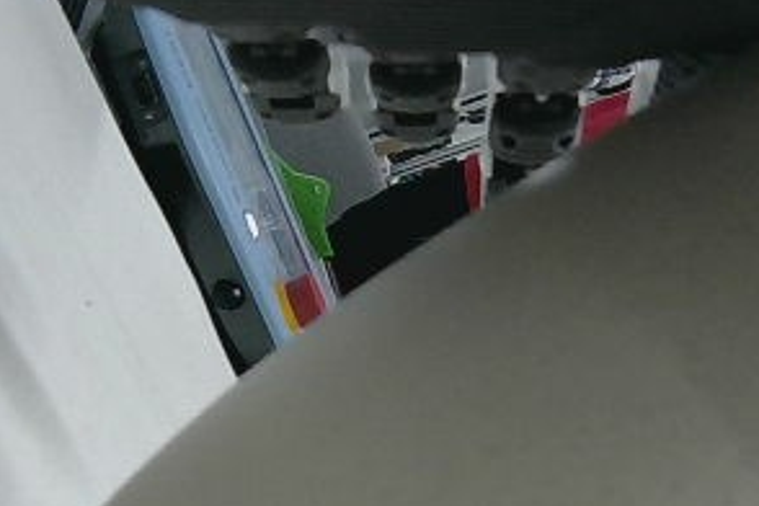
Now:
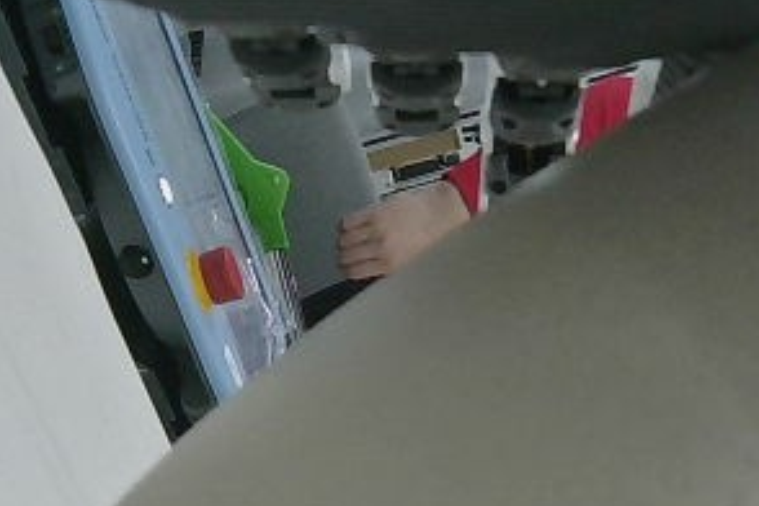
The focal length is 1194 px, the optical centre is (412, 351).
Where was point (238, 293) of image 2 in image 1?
[320, 313]
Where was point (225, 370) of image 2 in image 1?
hidden
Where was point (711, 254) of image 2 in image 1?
moved
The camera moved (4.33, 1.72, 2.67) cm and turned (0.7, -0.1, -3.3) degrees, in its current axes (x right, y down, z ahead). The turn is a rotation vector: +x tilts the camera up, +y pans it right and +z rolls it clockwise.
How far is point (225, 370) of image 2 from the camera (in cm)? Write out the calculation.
In image 1: hidden, so can't triangulate
Depth by eye: about 60.6 cm
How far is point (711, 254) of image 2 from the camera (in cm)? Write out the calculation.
In image 1: it moved, so can't triangulate
Depth by eye: about 11.3 cm
